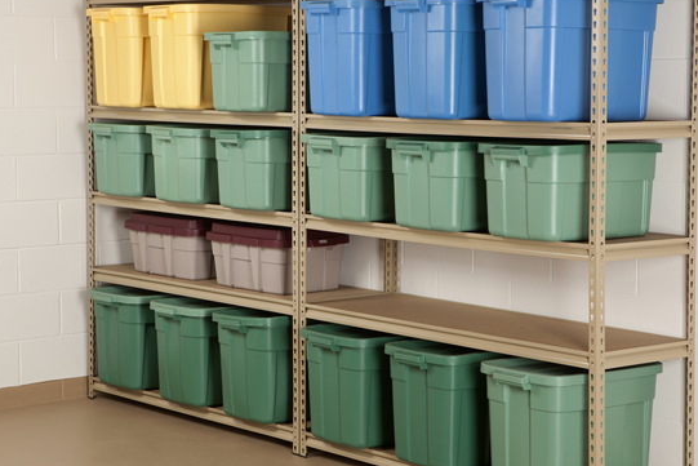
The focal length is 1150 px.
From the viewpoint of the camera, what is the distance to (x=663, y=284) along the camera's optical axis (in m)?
4.87

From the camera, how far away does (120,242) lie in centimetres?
714

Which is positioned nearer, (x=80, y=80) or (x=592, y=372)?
(x=592, y=372)

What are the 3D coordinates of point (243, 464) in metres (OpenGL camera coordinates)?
(-0.51, -1.12, -5.56)

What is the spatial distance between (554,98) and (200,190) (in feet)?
7.56

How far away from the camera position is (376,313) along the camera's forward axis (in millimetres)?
5456

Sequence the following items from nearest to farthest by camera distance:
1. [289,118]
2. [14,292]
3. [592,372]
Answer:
[592,372] < [289,118] < [14,292]

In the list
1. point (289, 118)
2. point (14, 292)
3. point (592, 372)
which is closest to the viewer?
point (592, 372)

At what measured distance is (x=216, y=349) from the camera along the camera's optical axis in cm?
617

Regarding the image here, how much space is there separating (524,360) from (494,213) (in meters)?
0.67

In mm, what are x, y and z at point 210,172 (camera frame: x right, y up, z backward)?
(-733, 322, -6093)

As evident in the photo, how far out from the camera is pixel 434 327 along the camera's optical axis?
508cm

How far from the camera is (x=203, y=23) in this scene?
592 cm

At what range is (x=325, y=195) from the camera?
5411 millimetres

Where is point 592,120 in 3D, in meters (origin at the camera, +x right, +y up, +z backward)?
(0.93, 0.43, -4.39)

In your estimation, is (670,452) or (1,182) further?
(1,182)

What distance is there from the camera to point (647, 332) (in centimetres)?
495

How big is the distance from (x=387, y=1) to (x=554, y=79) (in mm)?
917

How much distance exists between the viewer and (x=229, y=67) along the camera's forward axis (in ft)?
18.8

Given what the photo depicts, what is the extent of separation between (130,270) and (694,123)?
3504 mm

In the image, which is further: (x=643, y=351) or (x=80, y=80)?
(x=80, y=80)

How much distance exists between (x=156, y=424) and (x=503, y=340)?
2359mm

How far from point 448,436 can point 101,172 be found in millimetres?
2852
